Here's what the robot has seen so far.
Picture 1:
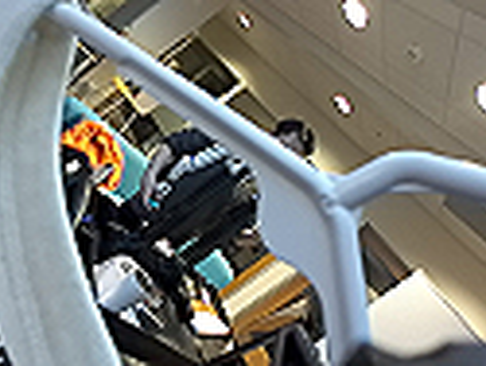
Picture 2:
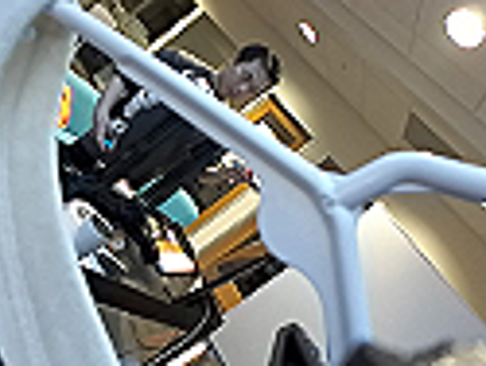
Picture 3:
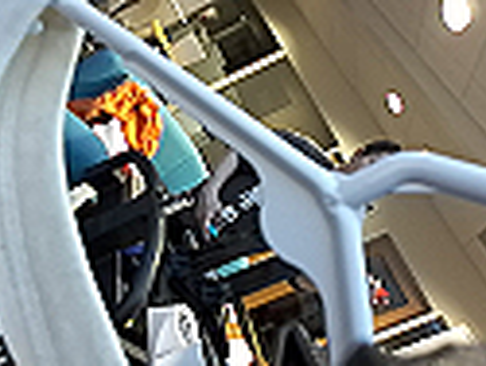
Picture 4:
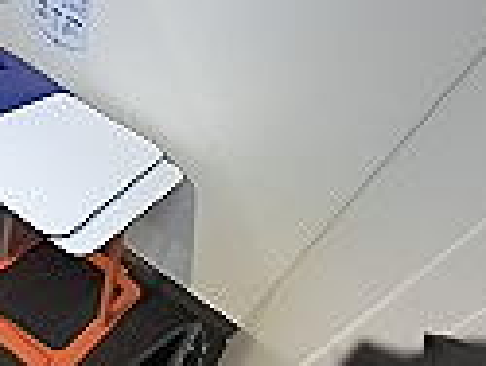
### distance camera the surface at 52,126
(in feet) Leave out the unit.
2.8

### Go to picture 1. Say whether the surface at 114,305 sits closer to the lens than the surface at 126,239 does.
Yes.

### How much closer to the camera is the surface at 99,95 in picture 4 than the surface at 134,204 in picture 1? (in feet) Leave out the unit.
1.8

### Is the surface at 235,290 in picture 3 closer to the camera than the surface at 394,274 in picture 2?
Yes.

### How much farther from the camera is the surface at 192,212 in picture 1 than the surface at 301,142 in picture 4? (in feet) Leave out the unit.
1.9

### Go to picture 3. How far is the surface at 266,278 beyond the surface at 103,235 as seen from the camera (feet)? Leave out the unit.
1.5

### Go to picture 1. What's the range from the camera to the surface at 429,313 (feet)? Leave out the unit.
6.5

